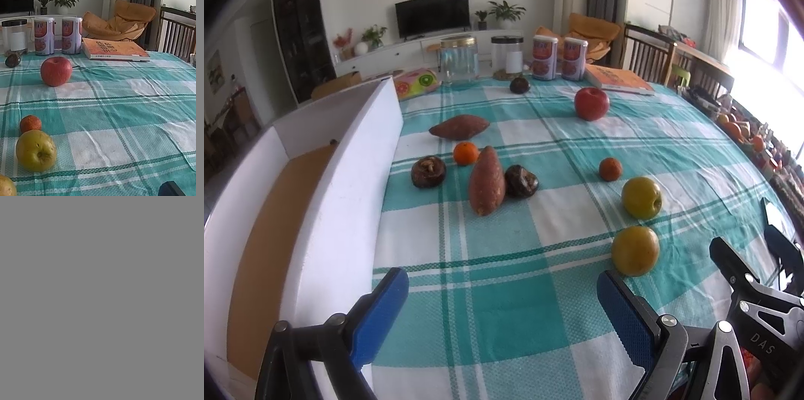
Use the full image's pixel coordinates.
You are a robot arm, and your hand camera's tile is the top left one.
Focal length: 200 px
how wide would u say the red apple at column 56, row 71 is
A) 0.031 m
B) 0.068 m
B
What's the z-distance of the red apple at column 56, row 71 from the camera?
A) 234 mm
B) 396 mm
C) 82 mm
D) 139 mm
B
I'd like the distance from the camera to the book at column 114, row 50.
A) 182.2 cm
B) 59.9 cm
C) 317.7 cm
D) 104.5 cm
B
